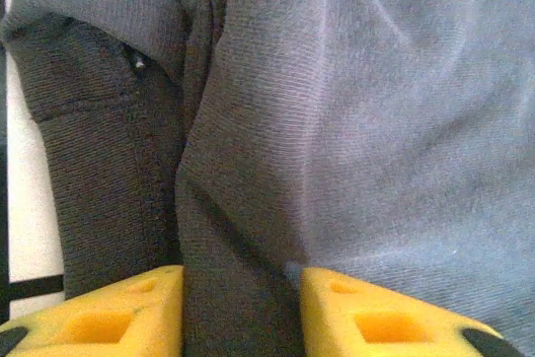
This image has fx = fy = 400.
The straight-line distance between the gripper tips and the grey t-shirt at (x=340, y=97) is 60 mm.
